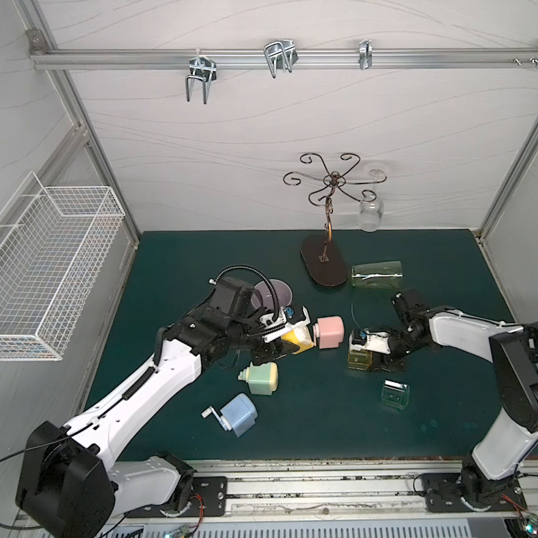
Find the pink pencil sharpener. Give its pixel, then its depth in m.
(330, 331), 0.914 m
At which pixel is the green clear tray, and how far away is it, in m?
(394, 393), 0.891 m
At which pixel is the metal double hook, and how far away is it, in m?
(202, 68), 0.801 m
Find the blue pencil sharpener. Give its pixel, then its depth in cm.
(239, 414), 78.2 cm
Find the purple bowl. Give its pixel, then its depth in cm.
(261, 292), 101.4 cm
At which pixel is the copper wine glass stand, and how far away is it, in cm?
(324, 261), 114.8 cm
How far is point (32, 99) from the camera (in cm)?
79.1
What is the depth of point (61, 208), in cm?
81.7
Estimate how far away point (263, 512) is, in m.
0.739
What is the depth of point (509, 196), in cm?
112.3
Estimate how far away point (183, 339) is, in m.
0.566
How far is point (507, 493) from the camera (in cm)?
75.2
